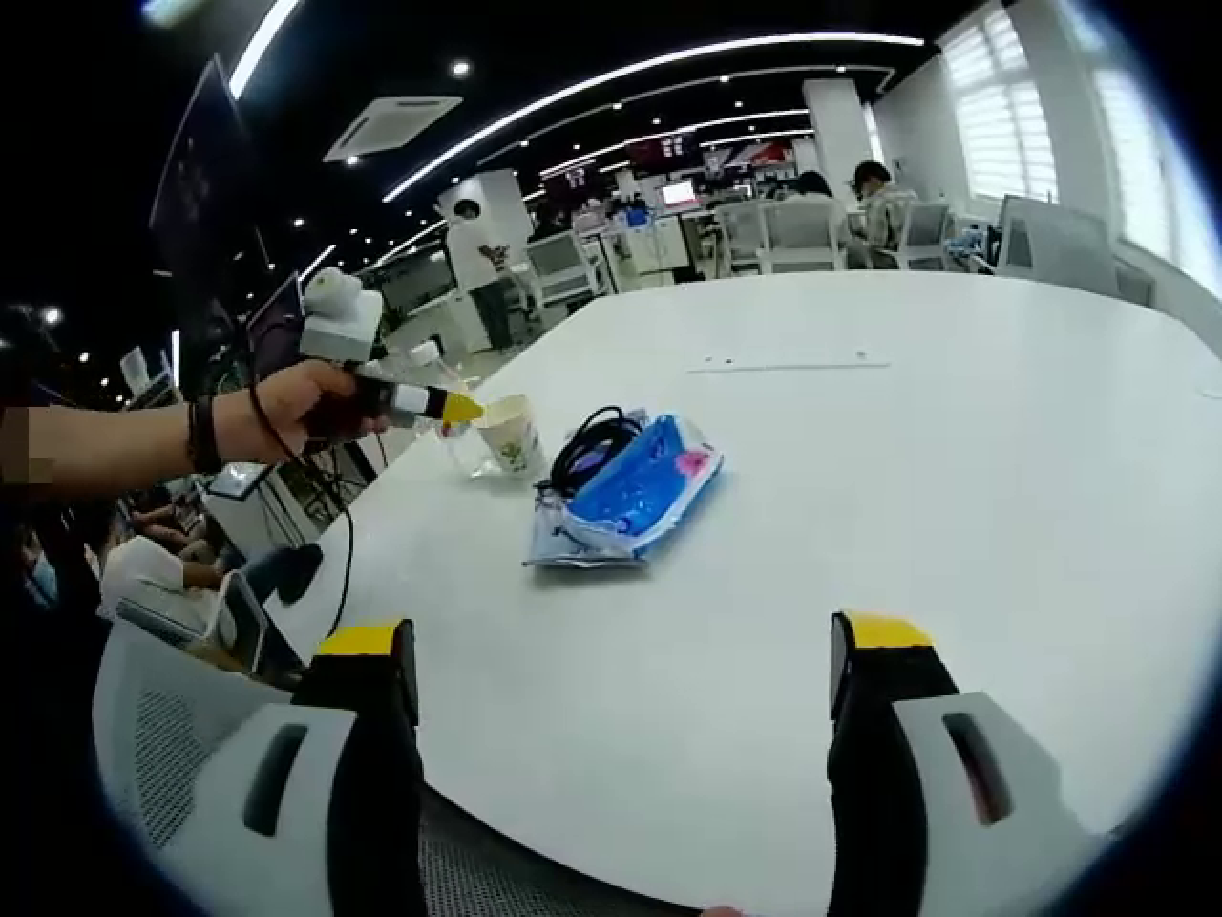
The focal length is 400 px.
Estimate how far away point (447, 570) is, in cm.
35.8
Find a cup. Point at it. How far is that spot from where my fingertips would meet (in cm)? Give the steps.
Where the fingertips would meet: pixel (651, 616), depth: about 12.8 cm
Cup: pixel (506, 425), depth: about 41.2 cm
Forward = object depth - fingertip depth = 41.2 - 12.8 = 28.4 cm
Right of the fingertips: about -12.7 cm
Down from the fingertips: about -8.3 cm
Total distance = sqrt(forward^2 + right^2 + down^2) = sqrt(28.4^2 + (-12.7)^2 + (-8.3)^2) = 32.2 cm
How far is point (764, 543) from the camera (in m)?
0.285
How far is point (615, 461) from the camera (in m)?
0.337
